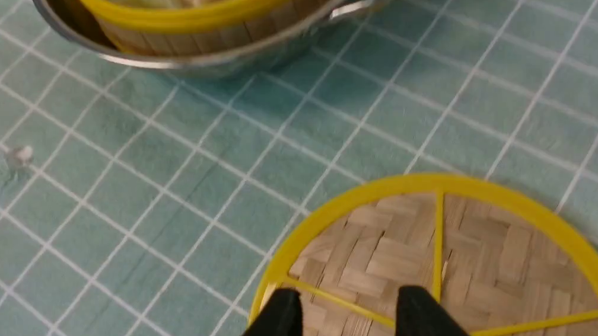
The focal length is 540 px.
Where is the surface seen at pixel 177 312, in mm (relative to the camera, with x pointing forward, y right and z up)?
(332, -74, -89)

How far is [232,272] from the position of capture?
0.335m

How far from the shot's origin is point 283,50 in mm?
344

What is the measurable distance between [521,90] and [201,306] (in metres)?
0.247

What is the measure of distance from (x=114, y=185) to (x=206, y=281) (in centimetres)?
9.9

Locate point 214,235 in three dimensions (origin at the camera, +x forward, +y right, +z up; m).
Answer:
(0.347, -0.054, -0.044)

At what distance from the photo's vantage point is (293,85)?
0.383 meters

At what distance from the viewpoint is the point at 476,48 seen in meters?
0.369

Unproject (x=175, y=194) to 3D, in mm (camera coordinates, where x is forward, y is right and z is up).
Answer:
(365, -83, -18)

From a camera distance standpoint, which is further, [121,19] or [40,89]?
[40,89]

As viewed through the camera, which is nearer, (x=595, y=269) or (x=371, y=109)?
(x=595, y=269)

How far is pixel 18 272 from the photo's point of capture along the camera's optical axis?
0.365 meters

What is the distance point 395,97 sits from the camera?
0.364 meters

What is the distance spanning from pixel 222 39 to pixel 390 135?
4.81 inches

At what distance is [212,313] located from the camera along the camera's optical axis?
0.327 m

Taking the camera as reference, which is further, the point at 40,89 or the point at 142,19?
the point at 40,89

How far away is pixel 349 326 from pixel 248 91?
183 mm

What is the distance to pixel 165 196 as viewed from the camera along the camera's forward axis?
0.365 m

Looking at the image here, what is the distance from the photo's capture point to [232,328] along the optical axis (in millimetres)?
320

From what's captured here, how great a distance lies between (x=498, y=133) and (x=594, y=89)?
69mm

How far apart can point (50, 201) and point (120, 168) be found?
0.053 m
